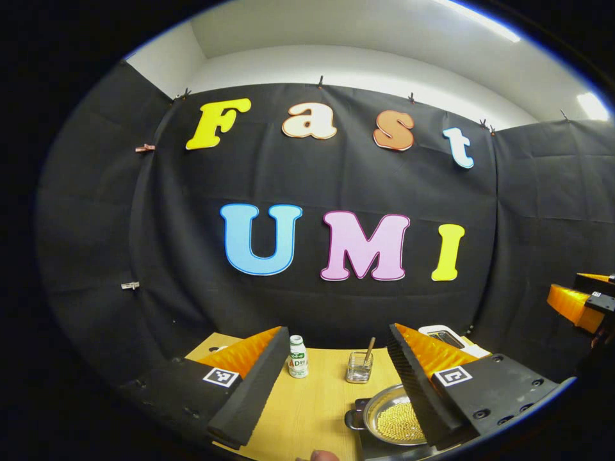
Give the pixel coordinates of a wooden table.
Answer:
(322, 396)

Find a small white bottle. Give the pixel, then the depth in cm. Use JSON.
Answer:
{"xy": [298, 357], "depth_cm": 50.2}

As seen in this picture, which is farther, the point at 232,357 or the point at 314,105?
the point at 314,105

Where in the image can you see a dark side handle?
(353, 420)

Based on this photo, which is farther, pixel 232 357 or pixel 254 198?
pixel 254 198

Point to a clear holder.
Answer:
(359, 367)

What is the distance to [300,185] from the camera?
2.467 feet

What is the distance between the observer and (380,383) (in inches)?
17.49

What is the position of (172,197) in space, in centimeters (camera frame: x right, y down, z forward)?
(-58.8, -16.0, 73.4)

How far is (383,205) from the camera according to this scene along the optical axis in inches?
29.42

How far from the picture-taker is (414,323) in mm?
712

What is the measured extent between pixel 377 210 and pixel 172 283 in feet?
3.072

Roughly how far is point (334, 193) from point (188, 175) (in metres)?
0.636

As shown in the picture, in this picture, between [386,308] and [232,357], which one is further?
[386,308]

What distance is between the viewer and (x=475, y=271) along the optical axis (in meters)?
0.696

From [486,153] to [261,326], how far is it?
148.3 centimetres

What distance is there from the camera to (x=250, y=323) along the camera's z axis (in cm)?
75.6

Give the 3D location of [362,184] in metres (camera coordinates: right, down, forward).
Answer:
(0.206, -0.203, 0.747)

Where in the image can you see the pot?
(394, 416)

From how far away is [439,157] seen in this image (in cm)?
74.4

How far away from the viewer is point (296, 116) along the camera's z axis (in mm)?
745

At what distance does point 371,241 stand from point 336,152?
0.420 meters
